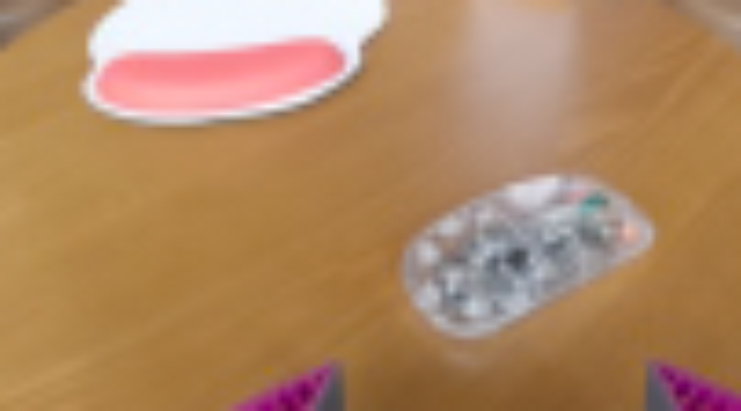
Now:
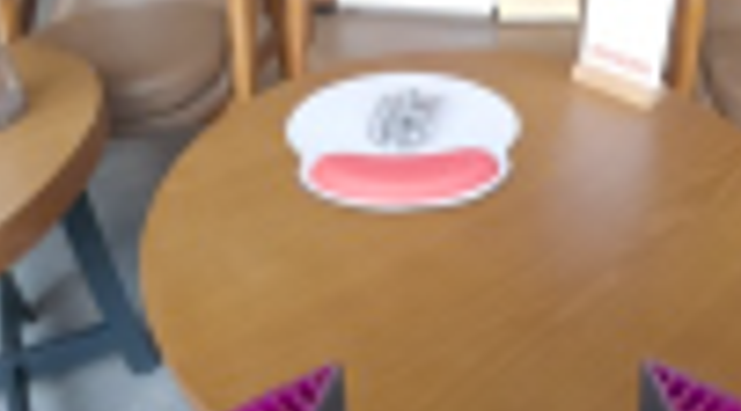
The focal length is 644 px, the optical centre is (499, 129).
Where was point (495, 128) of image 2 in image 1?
[351, 17]
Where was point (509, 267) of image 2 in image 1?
[337, 201]
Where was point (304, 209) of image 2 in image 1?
[79, 128]
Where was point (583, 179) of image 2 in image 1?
[468, 77]
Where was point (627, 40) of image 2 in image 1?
out of view
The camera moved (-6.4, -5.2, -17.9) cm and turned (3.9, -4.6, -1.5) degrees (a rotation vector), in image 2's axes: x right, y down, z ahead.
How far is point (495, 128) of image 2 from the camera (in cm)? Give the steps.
Match in image 1: (351, 17)
Lens distortion: small
With the camera's turn undone = (351, 17) rotated by (-3.9, 4.6, 1.5) degrees = (408, 60)
Parallax in x = 408 - 495 = -87 px
Pixels from centre = 408 - 499 = -91 px
Depth = (focal length * move right - pixels from centre * move ahead) / parallax = (644 * (-6.4) - (-91) * (-17.9)) / (-87) = (-4121.6 - 1628.9) / (-87) = -5750.5 / (-87) = 66.1 cm
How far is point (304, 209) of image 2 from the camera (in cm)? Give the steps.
Match in image 1: (79, 128)
Lens distortion: too large to triangulate
Depth by eye: about 53.6 cm
